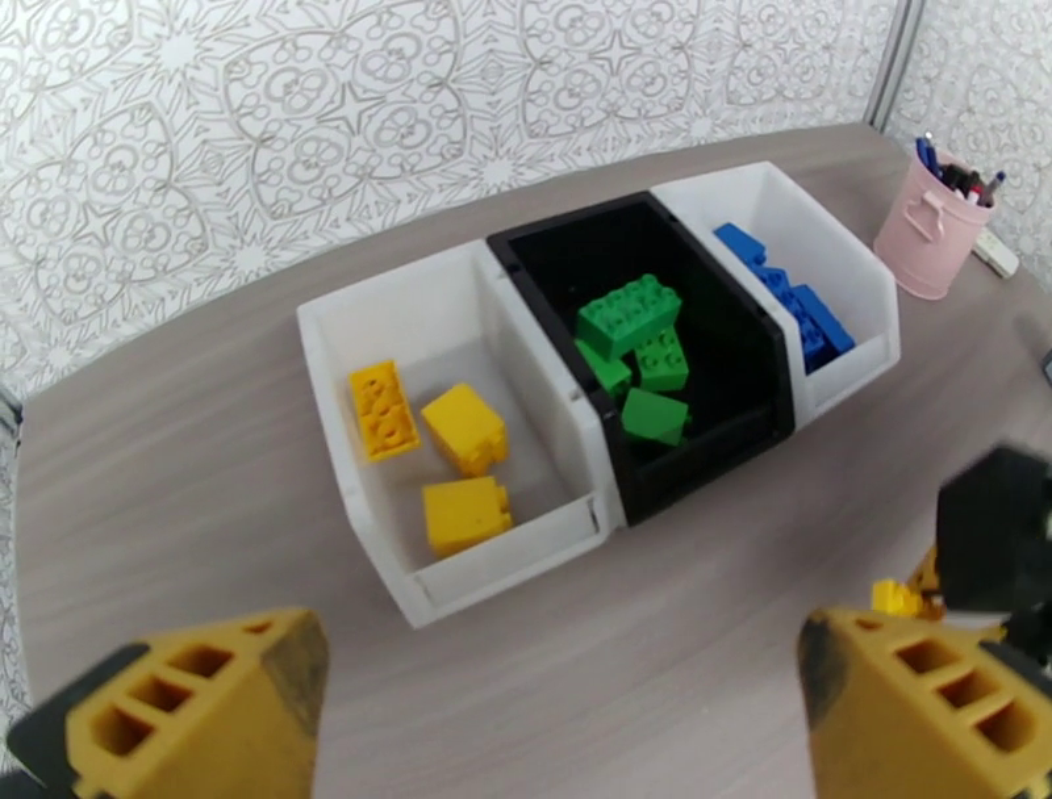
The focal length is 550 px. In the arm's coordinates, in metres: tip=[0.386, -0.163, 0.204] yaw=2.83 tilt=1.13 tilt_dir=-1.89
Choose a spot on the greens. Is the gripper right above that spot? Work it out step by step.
Greens: pixel (633, 314)
Spot straight below the gripper: (545, 707)
Offset right in the picture ≈ 0.050 m
Offset up in the picture ≈ 0.210 m
Picture right, in the arm's axes = (cos(yaw), sin(yaw)) = (cos(2.83), sin(2.83)) = (-0.952, 0.307)
Picture up, in the arm's axes = (-sin(yaw), cos(yaw)) = (-0.307, -0.952)
Move = offset right * picture right + offset up * picture up = 0.050 * (-0.952, 0.307) + 0.210 * (-0.307, -0.952) = (-0.112, -0.185) m
New position = tip + move = (0.386, -0.163) + (-0.112, -0.185) = (0.274, -0.348) m
Length of the move = sqrt((-0.112)^2 + (-0.185)^2) = 0.216 m
Lined up (within 0.02 m)? 0.216 >= 0.02, so no
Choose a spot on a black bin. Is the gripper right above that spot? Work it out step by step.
Black bin: pixel (709, 473)
Spot straight below the gripper: (545, 707)
Offset right in the picture ≈ 0.088 m
Offset up in the picture ≈ 0.119 m
Picture right, in the arm's axes = (cos(yaw), sin(yaw)) = (cos(2.83), sin(2.83)) = (-0.952, 0.307)
Picture up, in the arm's axes = (-sin(yaw), cos(yaw)) = (-0.307, -0.952)
Move = offset right * picture right + offset up * picture up = 0.088 * (-0.952, 0.307) + 0.119 * (-0.307, -0.952) = (-0.120, -0.086) m
New position = tip + move = (0.386, -0.163) + (-0.120, -0.086) = (0.266, -0.249) m
Length of the move = sqrt((-0.120)^2 + (-0.086)^2) = 0.148 m
Lined up (within 0.02 m)? 0.148 >= 0.02, so no
